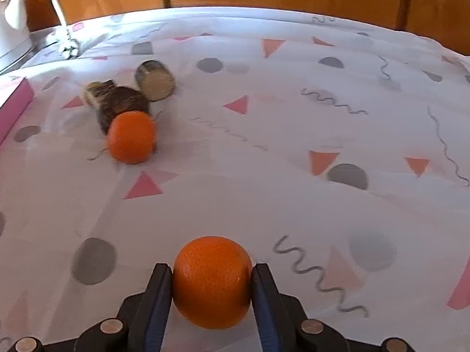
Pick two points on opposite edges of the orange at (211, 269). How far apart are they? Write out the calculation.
True size: about 3.8 cm
Edges: (208, 328), (214, 236)
Size in the image = sqrt((214 - 208)^2 + (328 - 236)^2) = 92 px
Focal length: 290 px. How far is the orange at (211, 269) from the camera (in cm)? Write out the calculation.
Depth = focal length * true size / size in the image = 290 * 3.8 / 92 = 12.0 cm
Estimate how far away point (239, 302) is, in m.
0.108
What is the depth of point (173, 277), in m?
0.115
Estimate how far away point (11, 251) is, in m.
0.166
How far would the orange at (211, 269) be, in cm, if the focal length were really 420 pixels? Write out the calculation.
Depth = focal length * true size / size in the image = 420 * 3.8 / 92 = 17.3 cm
